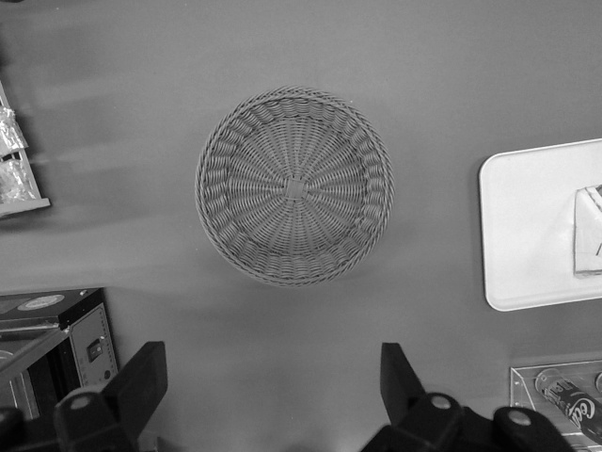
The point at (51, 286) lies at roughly 62.2 centimetres from the camera.
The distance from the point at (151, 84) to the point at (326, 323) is 47.8 centimetres.
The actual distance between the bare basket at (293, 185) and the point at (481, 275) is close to 35.0 centimetres.
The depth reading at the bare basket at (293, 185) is 57.1 centimetres.
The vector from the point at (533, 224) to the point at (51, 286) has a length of 81.8 centimetres.
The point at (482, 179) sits 57.7 centimetres from the camera.
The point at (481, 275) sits 61.4 centimetres from the camera.
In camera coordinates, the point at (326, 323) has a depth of 63.2 centimetres.
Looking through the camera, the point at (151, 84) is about 55.8 centimetres away.
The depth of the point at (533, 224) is 59.5 centimetres.
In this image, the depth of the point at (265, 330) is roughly 63.6 centimetres.
